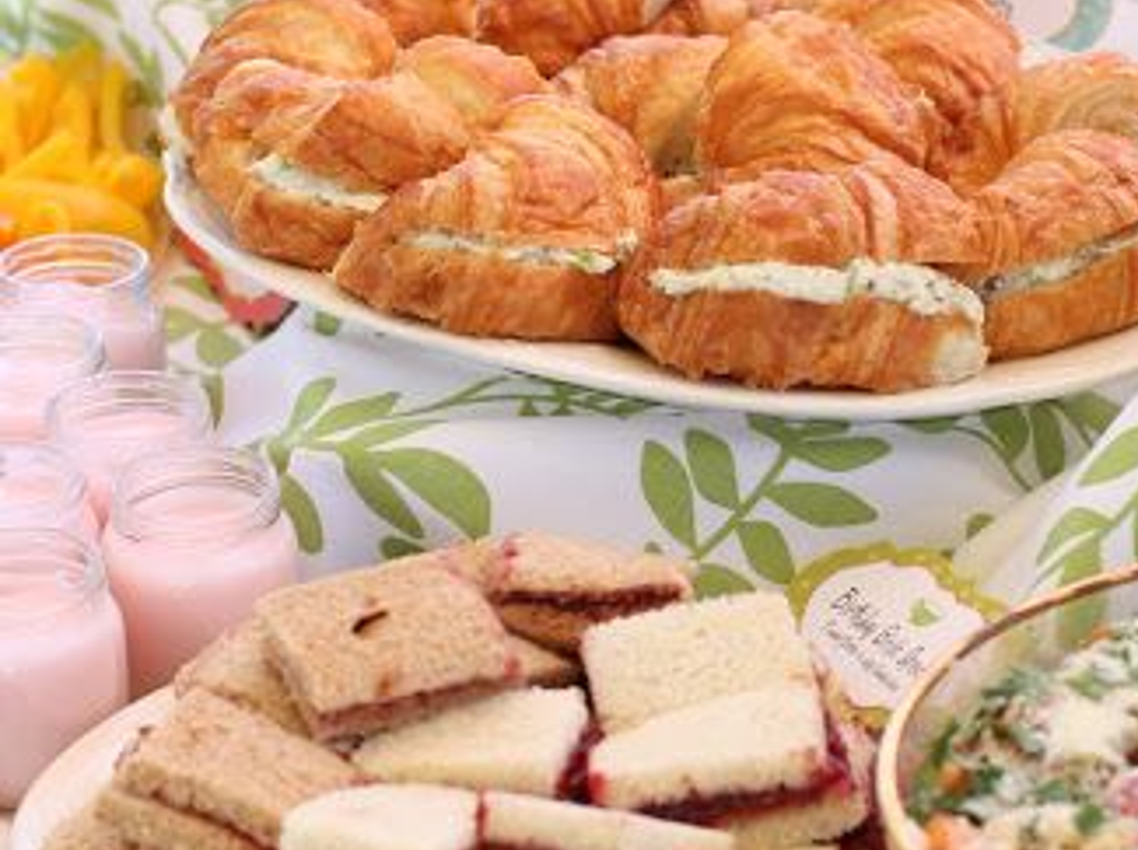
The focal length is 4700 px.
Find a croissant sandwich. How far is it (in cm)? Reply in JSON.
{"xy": [810, 285], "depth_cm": 151.0}
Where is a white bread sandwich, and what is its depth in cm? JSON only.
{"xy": [737, 767], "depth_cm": 132.3}
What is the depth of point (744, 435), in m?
1.55
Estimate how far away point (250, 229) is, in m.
1.61
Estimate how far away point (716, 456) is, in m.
1.55
